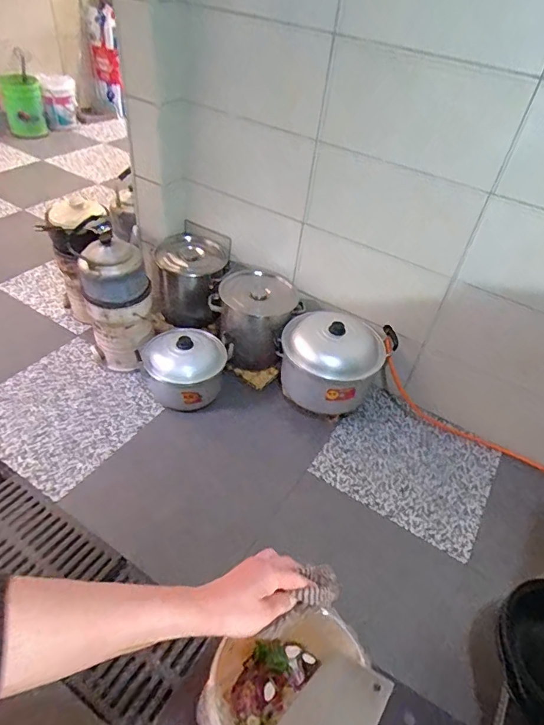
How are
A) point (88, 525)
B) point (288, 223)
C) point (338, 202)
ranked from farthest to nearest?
1. point (288, 223)
2. point (338, 202)
3. point (88, 525)

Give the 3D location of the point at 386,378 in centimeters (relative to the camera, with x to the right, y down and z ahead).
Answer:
(48.5, 6.9, 191.6)

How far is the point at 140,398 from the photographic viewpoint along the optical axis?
178.5cm

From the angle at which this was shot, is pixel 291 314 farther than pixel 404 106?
Yes

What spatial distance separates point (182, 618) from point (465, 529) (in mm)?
1358

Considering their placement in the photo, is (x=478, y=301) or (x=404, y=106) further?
(x=478, y=301)

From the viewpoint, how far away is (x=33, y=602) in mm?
359

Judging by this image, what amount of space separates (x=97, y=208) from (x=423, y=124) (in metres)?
1.36

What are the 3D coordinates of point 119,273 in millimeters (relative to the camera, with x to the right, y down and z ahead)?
(-541, -315, 1606)

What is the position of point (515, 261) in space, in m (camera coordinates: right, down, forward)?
(0.803, -0.333, 1.492)

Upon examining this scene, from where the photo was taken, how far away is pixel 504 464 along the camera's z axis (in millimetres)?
1697

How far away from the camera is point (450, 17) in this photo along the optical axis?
152.0 cm

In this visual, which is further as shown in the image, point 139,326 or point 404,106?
point 139,326

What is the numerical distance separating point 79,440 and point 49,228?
31.96 inches

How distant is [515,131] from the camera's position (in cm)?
128.5

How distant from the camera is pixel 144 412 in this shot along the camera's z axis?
1733 mm

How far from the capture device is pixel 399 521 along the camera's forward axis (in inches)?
59.41

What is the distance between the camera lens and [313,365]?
5.390 feet

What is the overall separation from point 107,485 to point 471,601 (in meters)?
1.17

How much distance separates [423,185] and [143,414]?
1325 mm

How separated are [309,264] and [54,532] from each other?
55.88 inches

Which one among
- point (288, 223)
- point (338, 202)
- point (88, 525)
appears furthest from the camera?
point (288, 223)

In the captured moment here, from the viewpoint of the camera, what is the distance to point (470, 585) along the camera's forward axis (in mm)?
1359
